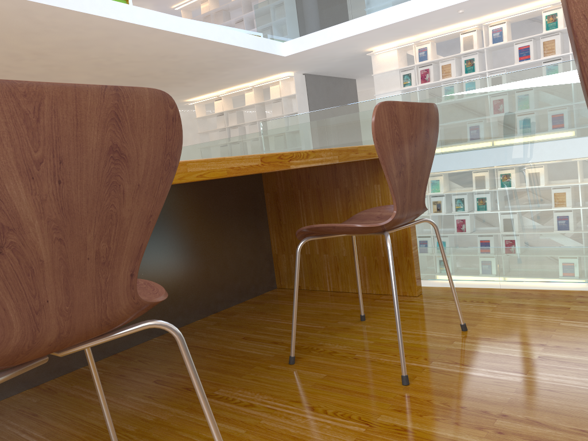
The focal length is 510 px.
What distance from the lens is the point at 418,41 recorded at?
25.8 feet

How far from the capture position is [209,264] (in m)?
2.12

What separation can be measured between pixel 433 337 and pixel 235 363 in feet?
1.98

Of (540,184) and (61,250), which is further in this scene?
(540,184)

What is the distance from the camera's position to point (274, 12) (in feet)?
27.0

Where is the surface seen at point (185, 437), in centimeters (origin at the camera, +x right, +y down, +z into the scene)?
(-24, 48, 113)

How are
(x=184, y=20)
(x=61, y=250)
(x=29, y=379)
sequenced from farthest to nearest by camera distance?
(x=184, y=20) > (x=29, y=379) > (x=61, y=250)

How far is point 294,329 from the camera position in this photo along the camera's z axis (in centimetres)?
147

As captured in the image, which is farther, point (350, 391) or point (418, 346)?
point (418, 346)

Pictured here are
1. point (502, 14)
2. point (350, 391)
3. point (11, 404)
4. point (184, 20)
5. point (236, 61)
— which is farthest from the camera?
point (236, 61)

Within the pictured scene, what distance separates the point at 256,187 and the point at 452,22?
20.0 feet

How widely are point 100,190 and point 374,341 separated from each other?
1.13 metres

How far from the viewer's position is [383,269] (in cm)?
207

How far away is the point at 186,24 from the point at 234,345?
6002mm

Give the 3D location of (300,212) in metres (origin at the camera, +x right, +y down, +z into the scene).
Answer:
(0.03, -0.03, 2.29)

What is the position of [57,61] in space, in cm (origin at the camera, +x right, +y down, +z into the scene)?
(-345, -233, 743)

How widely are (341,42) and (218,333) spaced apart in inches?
262

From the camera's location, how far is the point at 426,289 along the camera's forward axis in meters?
2.09

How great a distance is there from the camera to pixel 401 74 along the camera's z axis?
27.0ft

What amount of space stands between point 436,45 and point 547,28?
3.34 metres

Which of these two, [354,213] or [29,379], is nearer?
[29,379]

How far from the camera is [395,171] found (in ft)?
4.24

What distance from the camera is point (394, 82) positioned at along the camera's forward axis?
8.32 m
